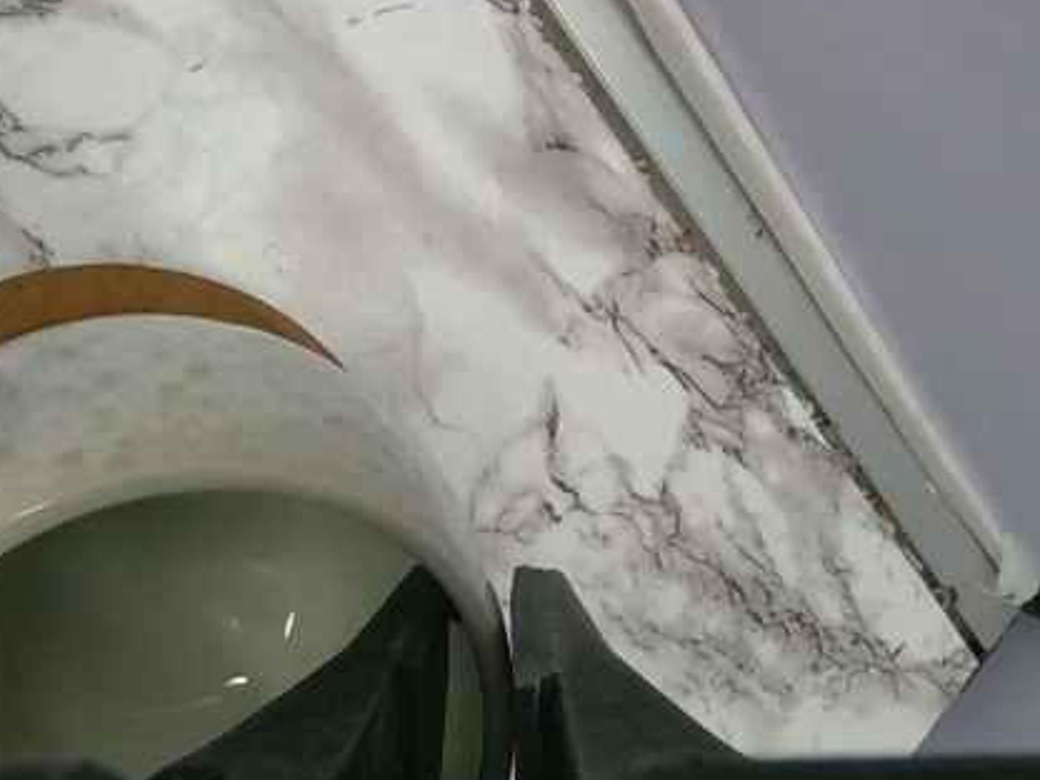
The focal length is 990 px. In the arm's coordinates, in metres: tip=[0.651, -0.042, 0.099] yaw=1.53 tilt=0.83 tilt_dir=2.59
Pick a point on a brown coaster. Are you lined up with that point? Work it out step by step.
Brown coaster: pixel (8, 308)
Where the gripper would land, going straight down: (329, 489)
Error right in the picture ≈ -0.059 m
Error up in the picture ≈ 0.040 m
Picture right, in the arm's axes = (cos(yaw), sin(yaw)) = (cos(1.53), sin(1.53)) = (0.041, 0.999)
Picture up, in the arm's axes = (-sin(yaw), cos(yaw)) = (-0.999, 0.041)
Move = error right * picture right + error up * picture up = -0.059 * (0.041, 0.999) + 0.040 * (-0.999, 0.041) = (-0.042, -0.057) m
Target = tip + move = (0.651, -0.042) + (-0.042, -0.057) = (0.609, -0.099) m
Length of the move = sqrt((-0.042)^2 + (-0.057)^2) = 0.071 m
Lined up (within 0.02 m)? 0.071 >= 0.02, so no
